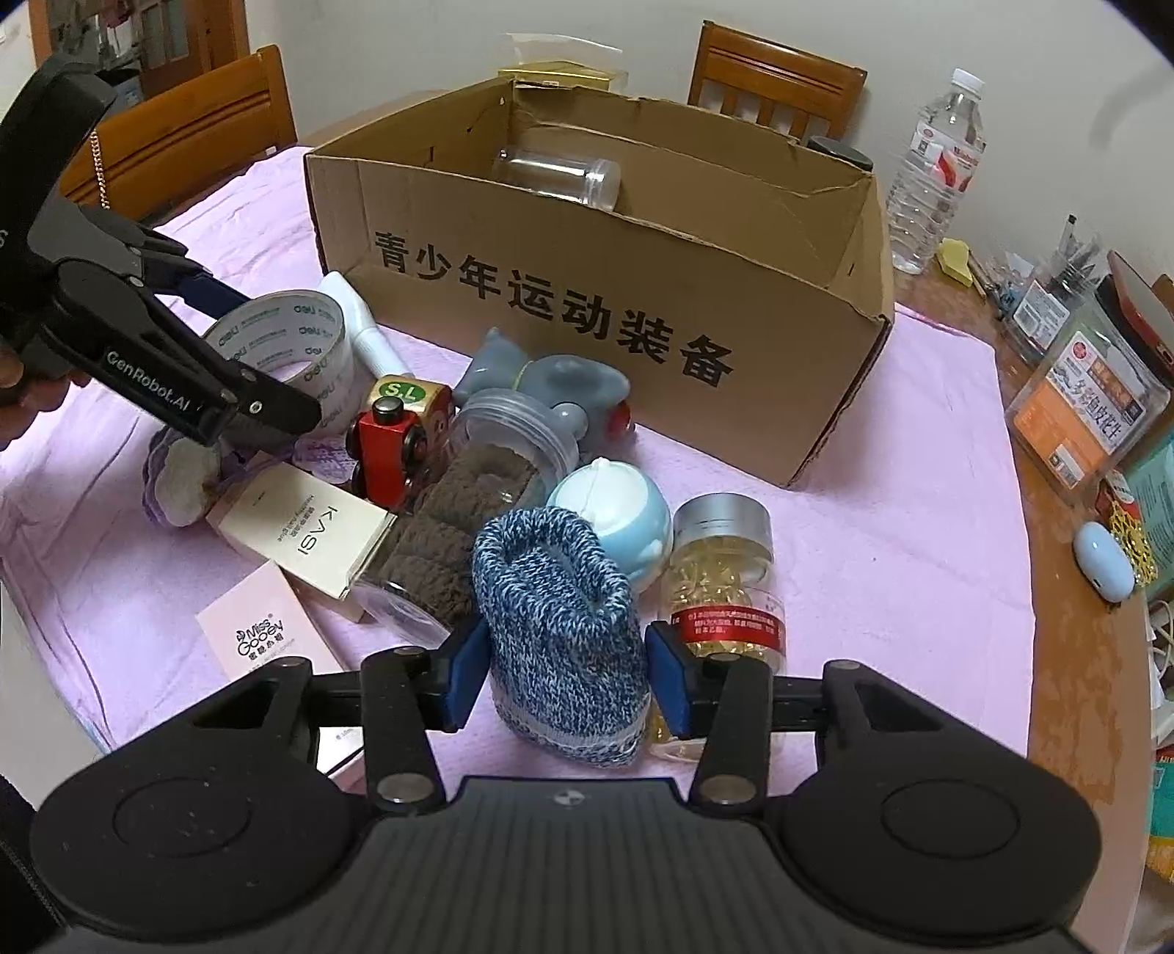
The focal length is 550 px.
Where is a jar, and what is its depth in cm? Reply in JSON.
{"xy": [719, 597], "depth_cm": 17.5}
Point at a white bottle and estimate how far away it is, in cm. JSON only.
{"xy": [939, 164], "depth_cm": 32.7}
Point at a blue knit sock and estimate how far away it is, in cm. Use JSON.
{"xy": [569, 671], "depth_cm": 12.1}
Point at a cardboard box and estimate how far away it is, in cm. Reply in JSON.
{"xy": [735, 282], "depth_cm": 18.5}
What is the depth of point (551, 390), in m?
0.214
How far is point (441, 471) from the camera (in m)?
0.204
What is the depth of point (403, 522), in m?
0.189
